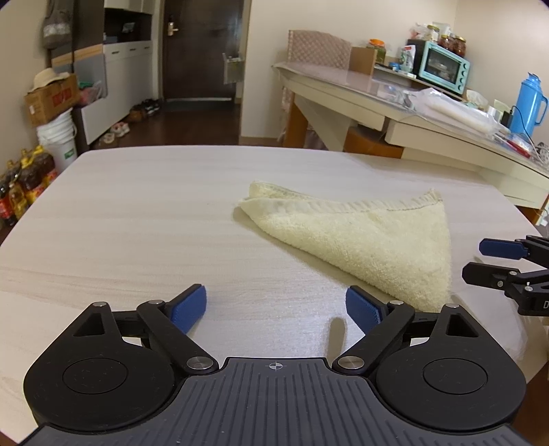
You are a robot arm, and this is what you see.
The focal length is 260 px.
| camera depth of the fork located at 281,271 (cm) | Can't see any fork |
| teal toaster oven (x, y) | 444,67 |
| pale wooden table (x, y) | 137,213 |
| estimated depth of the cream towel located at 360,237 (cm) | 19.9 |
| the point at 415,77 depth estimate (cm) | 128.3 |
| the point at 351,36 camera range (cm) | 134.8 |
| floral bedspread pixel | No floral bedspread visible |
